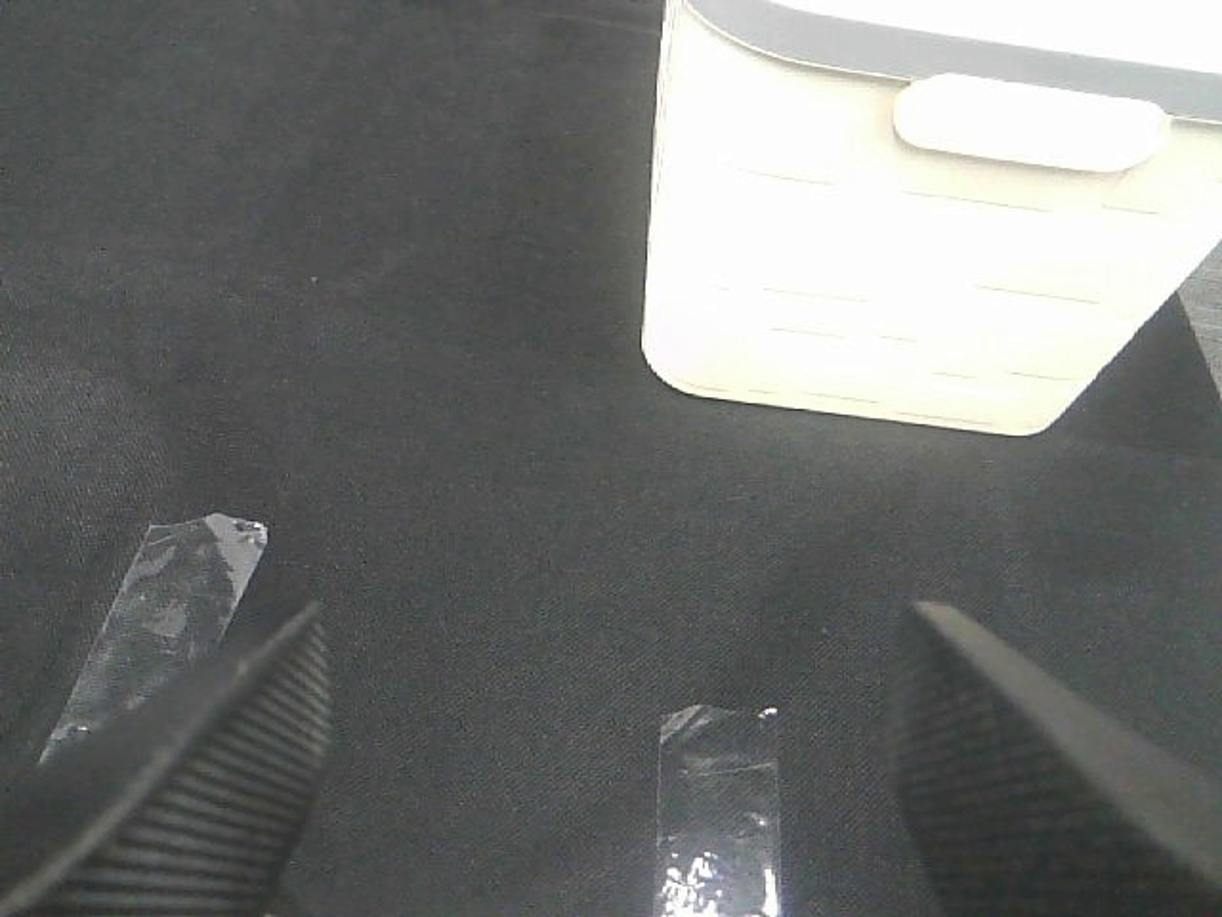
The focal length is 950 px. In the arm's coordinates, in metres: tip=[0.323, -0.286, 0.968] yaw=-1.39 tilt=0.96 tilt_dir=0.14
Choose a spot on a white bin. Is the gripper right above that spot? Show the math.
White bin: pixel (898, 249)
Spot straight below the gripper: below the image
Error right in the image ≈ 0.127 m
Error up in the image ≈ 0.226 m
Image right, in the arm's axes = (cos(yaw), sin(yaw)) = (cos(-1.39), sin(-1.39)) = (0.180, -0.984)
Image up, in the arm's axes = (-sin(yaw), cos(yaw)) = (0.984, 0.180)
Move = error right · image right + error up · image up = 0.127 · (0.180, -0.984) + 0.226 · (0.984, 0.180) = (0.245, -0.084) m
New position = tip + move = (0.323, -0.286) + (0.245, -0.084) = (0.568, -0.370) m
Length of the move = √(0.245² + (-0.084)²) = 0.259 m
Lined up (within 0.02 m)? 0.259 ≥ 0.02, so no
